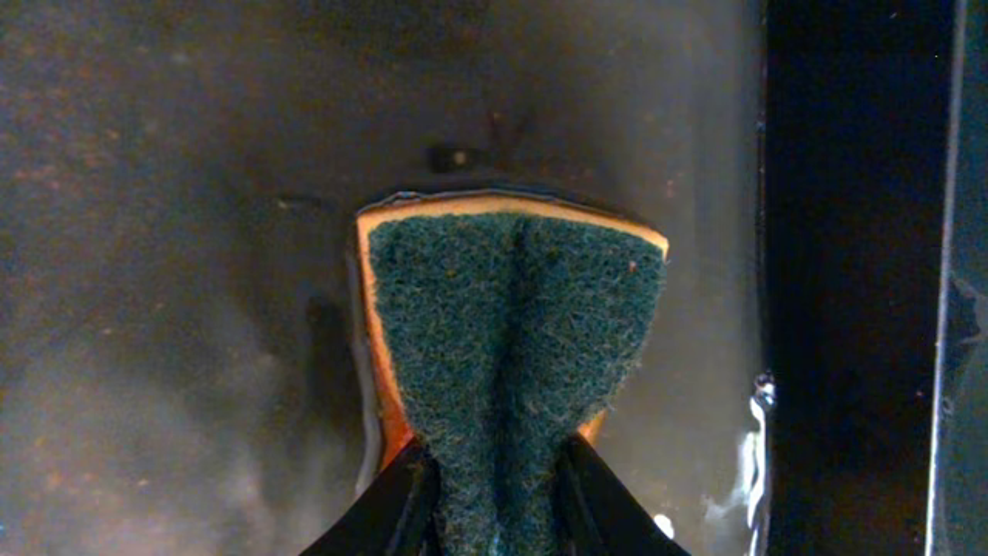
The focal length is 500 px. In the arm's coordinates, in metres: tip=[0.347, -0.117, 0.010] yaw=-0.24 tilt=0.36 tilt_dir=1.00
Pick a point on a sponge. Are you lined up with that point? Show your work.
Sponge: at (517, 340)
Going straight down, the gripper lands at: (494, 456)
Error right in the image ≈ 0.003 m
Error up in the image ≈ 0.024 m
Image right, in the arm's axes = (cos(yaw), sin(yaw)) = (cos(-0.24), sin(-0.24)) = (0.971, -0.238)
Image up, in the arm's axes = (-sin(yaw), cos(yaw)) = (0.238, 0.971)
Move = error right · image right + error up · image up = 0.003 · (0.971, -0.238) + 0.024 · (0.238, 0.971) = (0.009, 0.023) m
Goal = tip + move = (0.347, -0.117) + (0.009, 0.023) = (0.356, -0.094) m
Length of the move = √(0.009² + 0.023²) = 0.025 m
Lined up (within 0.02 m)? 0.025 ≥ 0.02, so no
